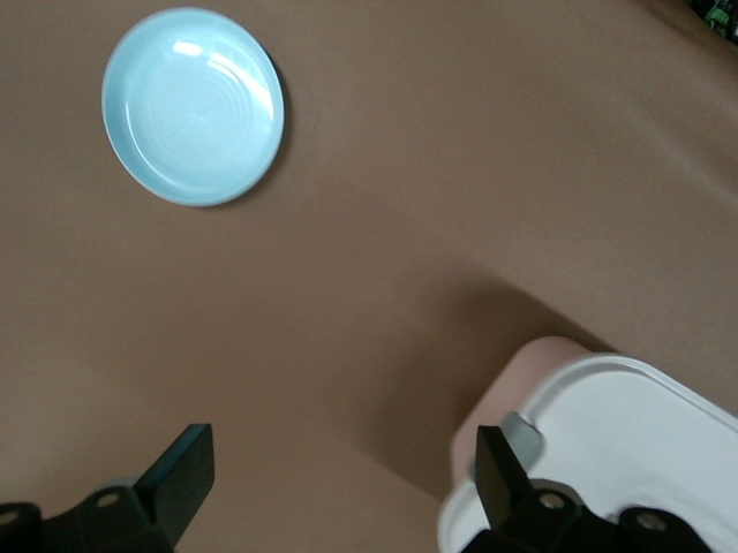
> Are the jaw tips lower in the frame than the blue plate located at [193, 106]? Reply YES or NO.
YES.
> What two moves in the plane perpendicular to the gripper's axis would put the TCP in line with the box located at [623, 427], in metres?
Move the gripper 0.199 m to the right and 0.063 m down.
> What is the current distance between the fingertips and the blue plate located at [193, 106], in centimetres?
41.4 cm away.
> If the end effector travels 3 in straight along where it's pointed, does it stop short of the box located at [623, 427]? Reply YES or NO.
YES
